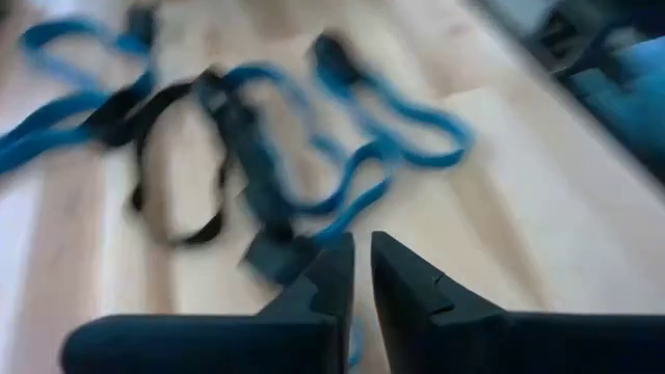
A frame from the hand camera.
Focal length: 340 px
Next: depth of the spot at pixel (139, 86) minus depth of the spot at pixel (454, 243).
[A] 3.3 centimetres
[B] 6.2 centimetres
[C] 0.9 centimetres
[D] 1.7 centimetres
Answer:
[B] 6.2 centimetres
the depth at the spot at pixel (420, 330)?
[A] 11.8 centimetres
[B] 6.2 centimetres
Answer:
[B] 6.2 centimetres
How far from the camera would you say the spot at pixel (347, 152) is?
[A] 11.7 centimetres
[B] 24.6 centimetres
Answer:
[B] 24.6 centimetres
